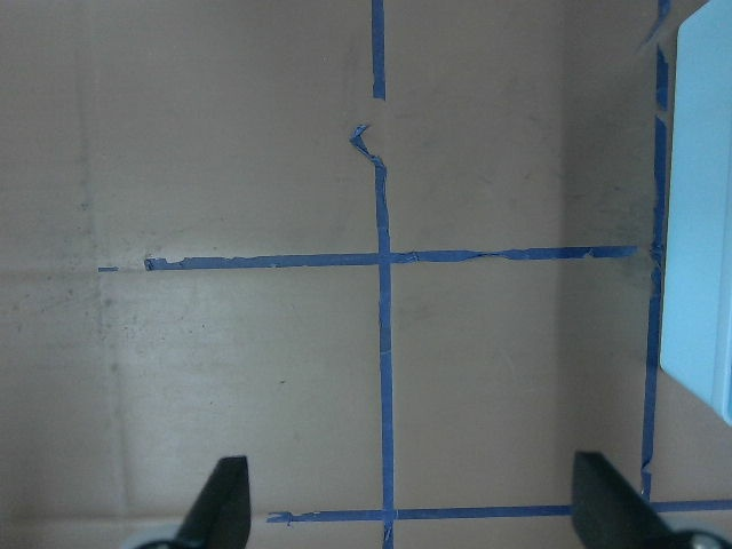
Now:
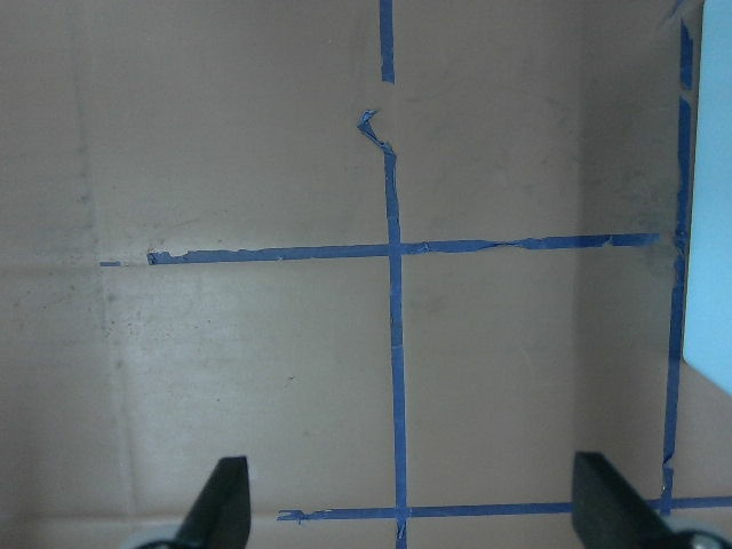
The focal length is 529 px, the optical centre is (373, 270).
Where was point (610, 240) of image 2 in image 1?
[590, 252]
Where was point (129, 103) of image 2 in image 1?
[130, 114]
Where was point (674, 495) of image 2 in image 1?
[652, 499]
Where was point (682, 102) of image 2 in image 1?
[658, 122]
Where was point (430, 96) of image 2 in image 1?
[419, 113]
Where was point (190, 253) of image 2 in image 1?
[186, 259]
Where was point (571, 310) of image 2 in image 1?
[553, 319]
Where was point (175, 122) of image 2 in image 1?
[174, 134]
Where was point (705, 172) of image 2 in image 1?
[679, 188]
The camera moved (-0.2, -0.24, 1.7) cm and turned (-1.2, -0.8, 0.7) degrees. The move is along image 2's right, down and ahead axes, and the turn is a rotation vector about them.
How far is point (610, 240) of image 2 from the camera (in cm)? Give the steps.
In image 1: (590, 252)
Lens distortion: small
Corrected for the turn = (590, 252) rotated by (1.2, 0.8, -0.7) degrees = (599, 238)
Disparity in x = 599 - 610 = -11 px
Pixels from centre = 599 - 373 = 226 px
Depth = (focal length * move right - pixels from centre * move ahead) / disparity = (529 * (-0.2) - 226 * 1.7) / (-11) = (-105.8 - 384.2) / (-11) = -490 / (-11) = 44.5 cm
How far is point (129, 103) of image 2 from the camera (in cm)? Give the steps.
In image 1: (130, 114)
Lens distortion: small
Corrected for the turn = (130, 114) rotated by (1.2, 0.8, -0.7) degrees = (135, 106)
Disparity in x = 135 - 129 = 6 px, too small to triangulate
Depth: about 43.2 cm
